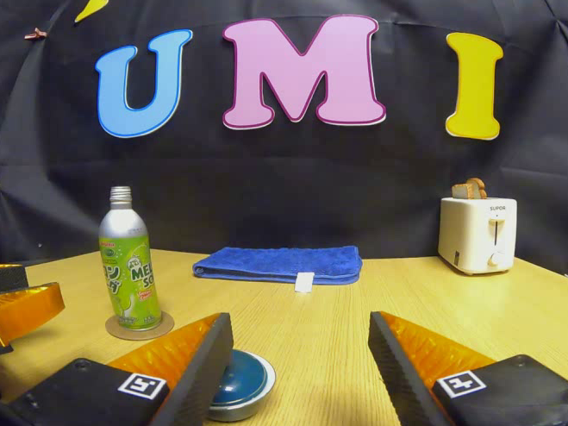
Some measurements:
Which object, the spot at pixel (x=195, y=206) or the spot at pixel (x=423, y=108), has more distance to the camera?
the spot at pixel (x=195, y=206)
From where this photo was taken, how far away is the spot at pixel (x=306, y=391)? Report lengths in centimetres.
19.7 cm
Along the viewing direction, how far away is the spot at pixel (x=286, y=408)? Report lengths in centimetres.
17.4 cm
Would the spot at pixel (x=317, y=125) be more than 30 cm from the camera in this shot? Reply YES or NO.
YES
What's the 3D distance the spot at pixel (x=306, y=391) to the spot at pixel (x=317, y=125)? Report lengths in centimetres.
56.2 cm
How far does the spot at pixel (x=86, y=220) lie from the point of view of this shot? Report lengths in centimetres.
74.7 cm
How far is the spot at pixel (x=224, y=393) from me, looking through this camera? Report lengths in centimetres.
14.1 cm
